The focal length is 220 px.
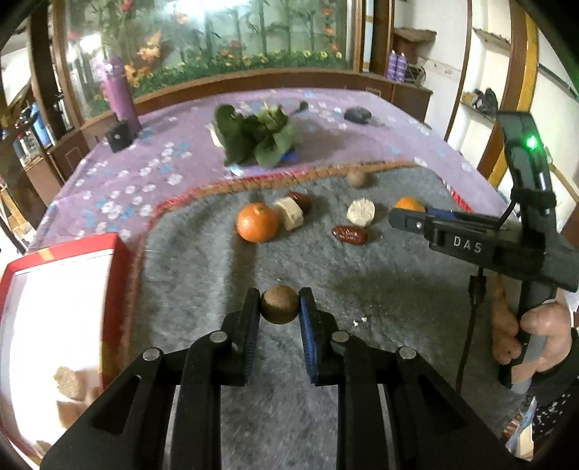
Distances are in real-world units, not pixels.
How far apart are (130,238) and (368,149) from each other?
353 millimetres

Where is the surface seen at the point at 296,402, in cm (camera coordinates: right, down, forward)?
(1.2, 10.4, 11.2)

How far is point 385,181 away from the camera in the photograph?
0.818 ft

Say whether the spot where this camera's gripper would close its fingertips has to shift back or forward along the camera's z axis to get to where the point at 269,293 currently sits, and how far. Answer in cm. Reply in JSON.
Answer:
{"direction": "back", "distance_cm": 2.2}

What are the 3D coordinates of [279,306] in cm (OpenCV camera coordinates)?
(0.0, 3.3, 10.3)

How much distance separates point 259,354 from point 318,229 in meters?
0.120

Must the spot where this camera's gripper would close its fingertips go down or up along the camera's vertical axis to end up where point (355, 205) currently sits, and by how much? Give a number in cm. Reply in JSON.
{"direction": "up", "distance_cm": 6.5}

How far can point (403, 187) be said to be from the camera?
0.802 feet

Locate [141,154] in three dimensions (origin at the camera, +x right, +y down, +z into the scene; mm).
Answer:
(-258, -155, 343)

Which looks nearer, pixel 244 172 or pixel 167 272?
pixel 167 272

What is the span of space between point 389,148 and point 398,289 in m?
0.267

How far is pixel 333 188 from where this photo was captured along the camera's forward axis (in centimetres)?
23.8

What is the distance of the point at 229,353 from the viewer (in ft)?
0.240

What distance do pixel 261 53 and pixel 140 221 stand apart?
126.2 cm

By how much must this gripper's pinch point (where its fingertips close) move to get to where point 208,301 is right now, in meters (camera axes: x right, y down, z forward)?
(-0.052, 0.014, 0.027)

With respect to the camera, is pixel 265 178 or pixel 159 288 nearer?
pixel 159 288

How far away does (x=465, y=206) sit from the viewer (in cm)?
21.9

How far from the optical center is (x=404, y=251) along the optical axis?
18.5 cm

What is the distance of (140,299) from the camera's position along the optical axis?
0.155m

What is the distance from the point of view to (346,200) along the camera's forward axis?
229 millimetres

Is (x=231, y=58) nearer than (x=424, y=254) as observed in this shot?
No

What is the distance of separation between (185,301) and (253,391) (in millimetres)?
85

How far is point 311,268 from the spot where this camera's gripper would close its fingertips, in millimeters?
55

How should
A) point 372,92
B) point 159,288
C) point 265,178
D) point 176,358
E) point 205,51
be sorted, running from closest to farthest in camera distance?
1. point 176,358
2. point 159,288
3. point 265,178
4. point 205,51
5. point 372,92

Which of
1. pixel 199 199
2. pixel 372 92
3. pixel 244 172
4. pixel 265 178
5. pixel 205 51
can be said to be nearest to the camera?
pixel 199 199

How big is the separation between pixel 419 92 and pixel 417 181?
147.8cm

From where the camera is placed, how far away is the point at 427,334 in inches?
5.22
